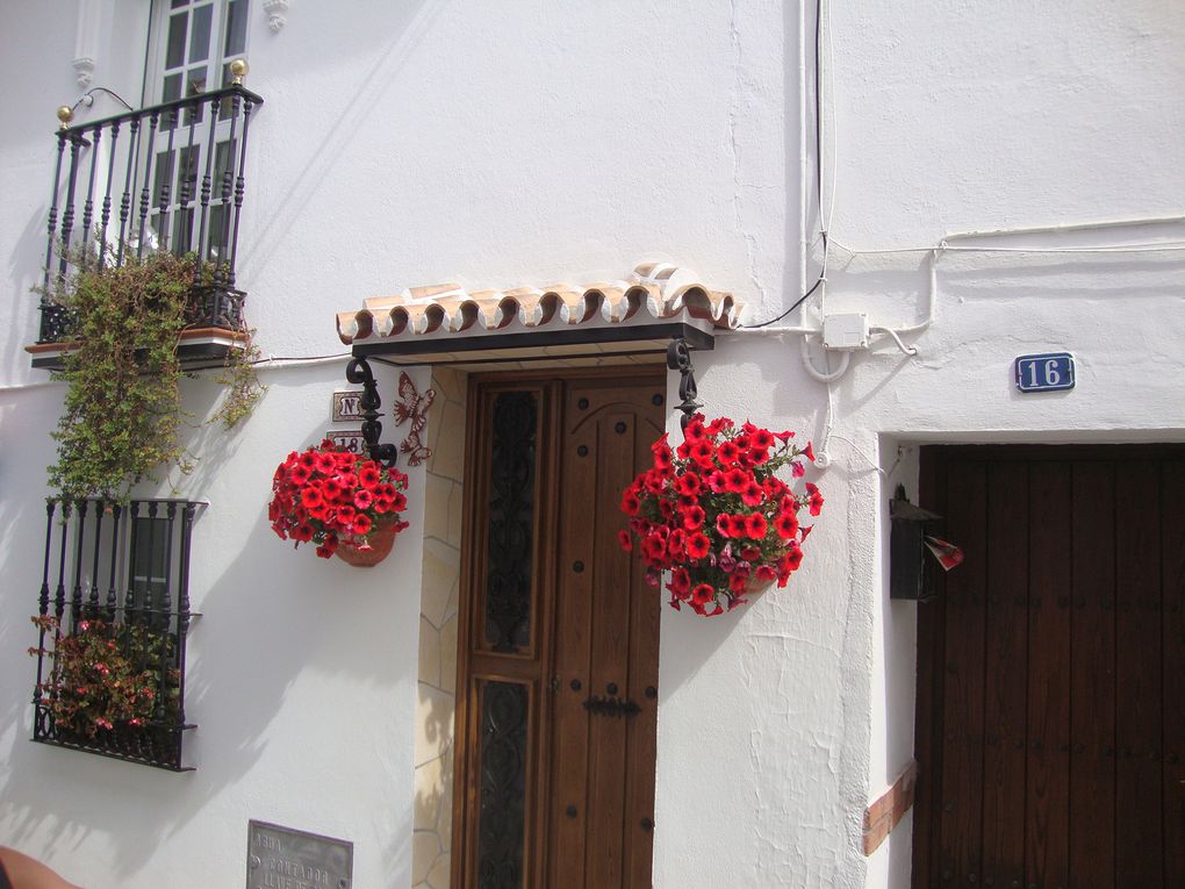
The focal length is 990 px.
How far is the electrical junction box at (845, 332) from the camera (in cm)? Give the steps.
Edge pixels: (822, 332), (869, 332)
Physical size ≈ 17.2 cm
Apparent size = 869 - 822 = 47 px
Depth = focal length × physical size / apparent size = 990 × 17.2 / 47 = 362.3 cm
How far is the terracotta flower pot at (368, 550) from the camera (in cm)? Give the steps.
Edge pixels: (336, 555), (399, 529)
Physical size ≈ 30.6 cm
Apparent size = √((399 - 336)² + (555 - 529)²) = 68 px
Depth = focal length × physical size / apparent size = 990 × 30.6 / 68 = 445.5 cm
